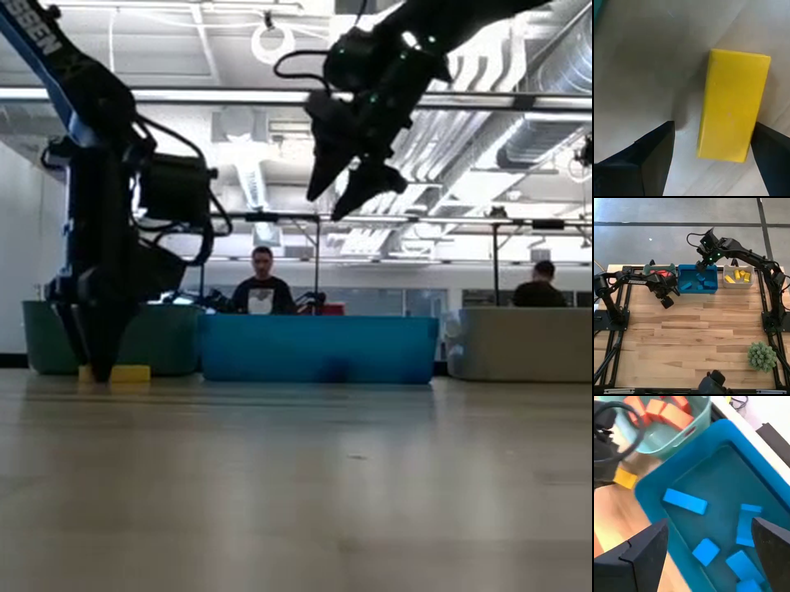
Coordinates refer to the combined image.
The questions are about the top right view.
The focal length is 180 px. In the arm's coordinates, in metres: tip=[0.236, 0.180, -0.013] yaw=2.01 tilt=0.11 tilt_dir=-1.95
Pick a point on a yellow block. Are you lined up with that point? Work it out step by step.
Yellow block: at (733, 105)
Where the gripper would land: (715, 130)
Gap right in the image ≈ 0.008 m
Gap up in the image ≈ 0.020 m
Image right, in the arm's axes = (cos(yaw), sin(yaw)) = (cos(2.01), sin(2.01)) = (-0.425, 0.905)
Image up, in the arm's axes = (-sin(yaw), cos(yaw)) = (-0.905, -0.425)
Move = gap right · image right + gap up · image up = 0.008 · (-0.425, 0.905) + 0.020 · (-0.905, -0.425) = (-0.022, -0.001) m
Target = tip + move = (0.236, 0.180) + (-0.022, -0.001) = (0.214, 0.179) m
Length of the move = √((-0.022)² + (-0.001)²) = 0.022 m
Lined up (within 0.02 m)? 0.022 ≥ 0.02, so no
